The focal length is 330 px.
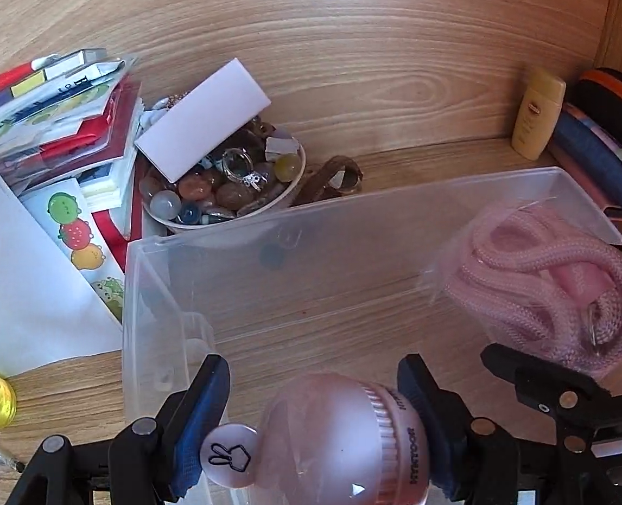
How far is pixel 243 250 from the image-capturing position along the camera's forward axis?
0.497 ft

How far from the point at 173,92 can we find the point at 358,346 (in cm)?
20.9

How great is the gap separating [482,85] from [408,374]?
1.004 ft

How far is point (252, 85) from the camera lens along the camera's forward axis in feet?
0.519

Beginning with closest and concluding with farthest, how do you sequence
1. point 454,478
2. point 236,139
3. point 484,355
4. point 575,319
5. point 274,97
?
point 454,478
point 575,319
point 484,355
point 236,139
point 274,97

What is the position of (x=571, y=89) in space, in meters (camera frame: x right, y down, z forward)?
(0.313, -0.207, 0.276)

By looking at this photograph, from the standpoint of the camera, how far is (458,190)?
15.9cm

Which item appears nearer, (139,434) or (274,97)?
(139,434)

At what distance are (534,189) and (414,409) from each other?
0.167m

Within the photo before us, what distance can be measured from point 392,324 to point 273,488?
0.428ft

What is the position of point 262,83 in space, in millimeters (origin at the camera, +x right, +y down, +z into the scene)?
(-36, -126, 223)

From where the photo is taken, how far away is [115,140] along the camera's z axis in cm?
12.5

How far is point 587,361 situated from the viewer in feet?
0.299

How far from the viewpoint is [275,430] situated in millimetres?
81

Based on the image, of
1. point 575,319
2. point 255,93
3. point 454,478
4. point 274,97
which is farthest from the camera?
point 274,97

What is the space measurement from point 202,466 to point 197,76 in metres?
0.229

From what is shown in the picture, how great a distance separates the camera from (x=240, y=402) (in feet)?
0.524

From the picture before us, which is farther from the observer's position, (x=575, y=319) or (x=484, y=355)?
(x=484, y=355)

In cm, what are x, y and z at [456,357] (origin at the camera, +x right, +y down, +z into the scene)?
(8.3, 5.9, 17.0)

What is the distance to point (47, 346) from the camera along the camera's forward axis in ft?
0.518

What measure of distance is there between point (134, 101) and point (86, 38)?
76mm

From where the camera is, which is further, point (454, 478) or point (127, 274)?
point (127, 274)

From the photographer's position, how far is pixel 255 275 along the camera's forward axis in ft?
0.559
